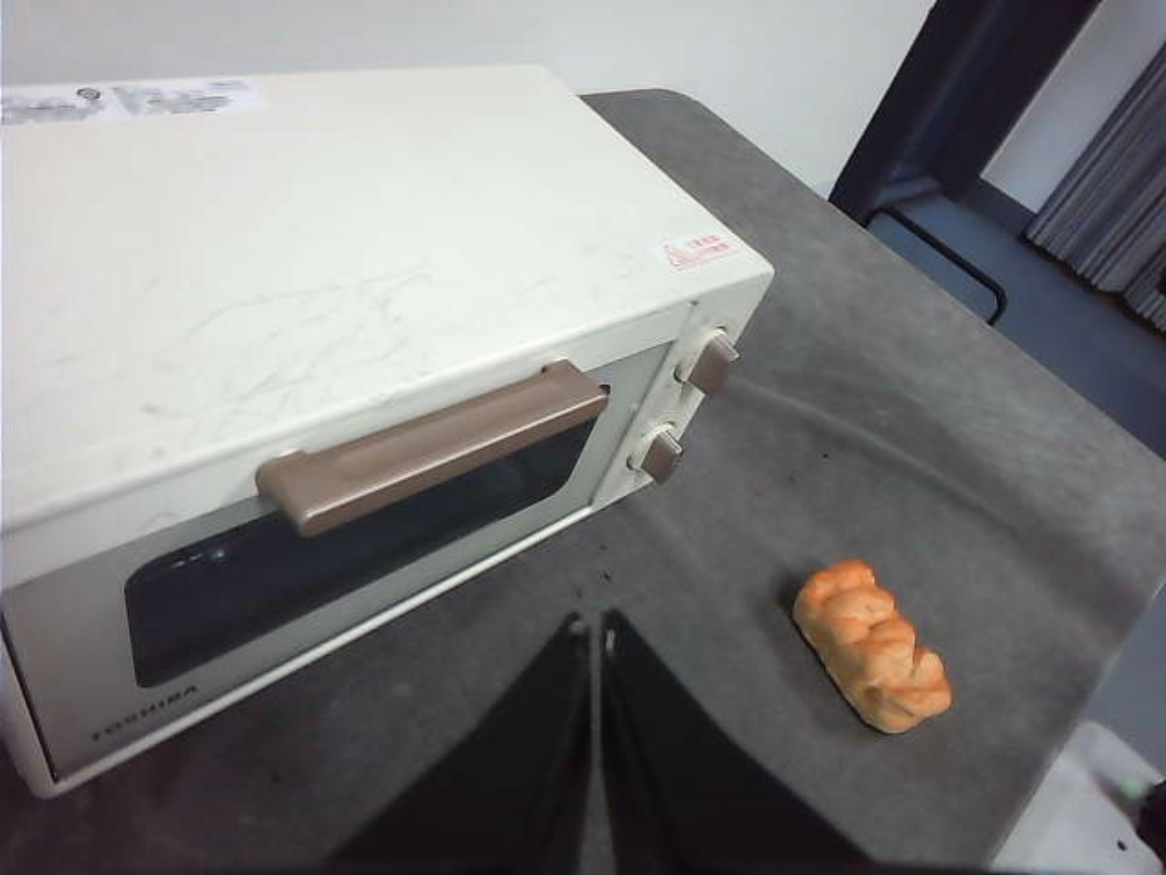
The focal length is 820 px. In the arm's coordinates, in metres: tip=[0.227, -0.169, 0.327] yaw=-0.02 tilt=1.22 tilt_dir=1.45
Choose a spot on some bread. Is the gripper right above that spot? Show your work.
Bread: at (871, 642)
Spot straight below the gripper: below the image
Gap right in the image ≈ 0.239 m
Gap up in the image ≈ 0.220 m
Image right, in the arm's axes = (cos(yaw), sin(yaw)) = (cos(-0.02), sin(-0.02)) = (1.000, -0.020)
Image up, in the arm's axes = (-sin(yaw), cos(yaw)) = (0.020, 1.000)
Move = gap right * image right + gap up * image up = 0.239 * (1.000, -0.020) + 0.220 * (0.020, 1.000) = (0.243, 0.215) m
Target = tip + move = (0.227, -0.169) + (0.243, 0.215) = (0.470, 0.046) m
Distance to move = sqrt(0.243^2 + 0.215^2) = 0.324 m
Lined up (within 0.02 m)? 0.324 >= 0.02, so no
